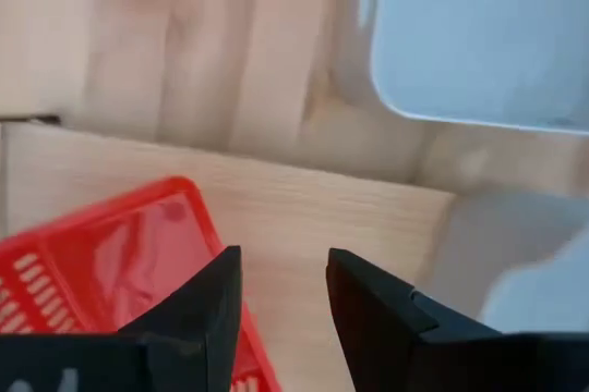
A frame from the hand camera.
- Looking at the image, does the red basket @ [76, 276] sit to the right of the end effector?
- no
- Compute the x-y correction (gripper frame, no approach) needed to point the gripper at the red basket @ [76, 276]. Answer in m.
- left: 0.110 meters and down: 0.053 meters
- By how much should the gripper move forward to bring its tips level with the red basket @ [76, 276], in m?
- 0.072 meters
